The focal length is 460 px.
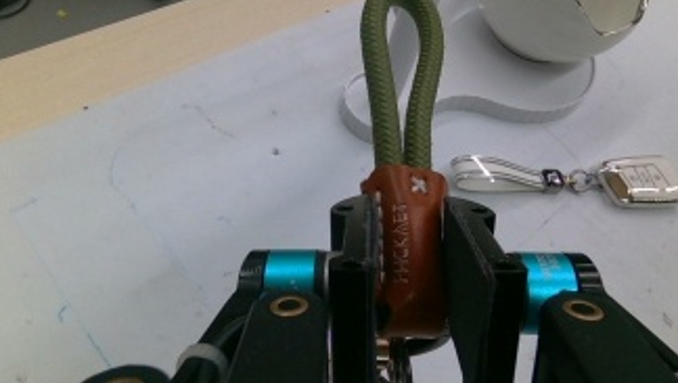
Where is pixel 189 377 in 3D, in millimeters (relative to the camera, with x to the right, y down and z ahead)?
(-21, 26, 63)

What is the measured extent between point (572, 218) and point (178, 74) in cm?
29.7

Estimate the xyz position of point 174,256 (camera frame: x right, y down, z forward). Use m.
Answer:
(-0.092, 0.037, 0.260)

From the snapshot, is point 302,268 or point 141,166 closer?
point 302,268

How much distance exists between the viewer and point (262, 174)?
296 millimetres

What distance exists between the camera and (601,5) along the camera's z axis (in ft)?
1.22

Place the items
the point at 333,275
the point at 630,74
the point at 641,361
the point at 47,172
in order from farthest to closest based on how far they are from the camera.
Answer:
the point at 630,74 → the point at 47,172 → the point at 333,275 → the point at 641,361

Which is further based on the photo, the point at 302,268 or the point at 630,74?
the point at 630,74

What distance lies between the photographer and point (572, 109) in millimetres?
368

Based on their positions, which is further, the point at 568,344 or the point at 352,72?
the point at 352,72

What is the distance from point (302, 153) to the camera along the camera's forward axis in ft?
1.01

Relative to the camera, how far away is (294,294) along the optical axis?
75 mm

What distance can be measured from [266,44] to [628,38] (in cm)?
35.4

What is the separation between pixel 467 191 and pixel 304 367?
27.4 centimetres

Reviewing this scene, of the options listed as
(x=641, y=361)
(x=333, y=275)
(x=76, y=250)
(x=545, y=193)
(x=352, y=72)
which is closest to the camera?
(x=641, y=361)

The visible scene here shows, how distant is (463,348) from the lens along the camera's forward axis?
0.279 ft

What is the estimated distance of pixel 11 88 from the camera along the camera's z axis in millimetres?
324

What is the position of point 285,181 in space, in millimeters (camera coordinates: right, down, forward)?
(-34, -7, 296)

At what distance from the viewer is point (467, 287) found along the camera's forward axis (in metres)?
0.08

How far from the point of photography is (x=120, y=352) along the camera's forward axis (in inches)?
9.08

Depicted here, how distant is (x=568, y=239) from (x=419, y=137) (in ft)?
0.76

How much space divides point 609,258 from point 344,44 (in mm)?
255

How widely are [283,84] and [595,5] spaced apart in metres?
0.27
